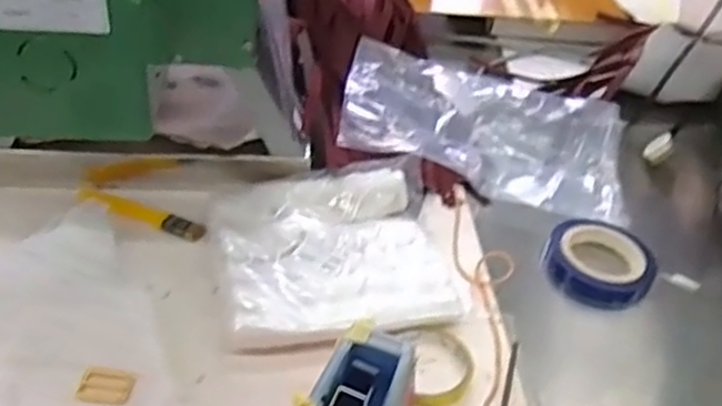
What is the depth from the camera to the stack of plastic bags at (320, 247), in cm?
81.5
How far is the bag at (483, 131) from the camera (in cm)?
101.9
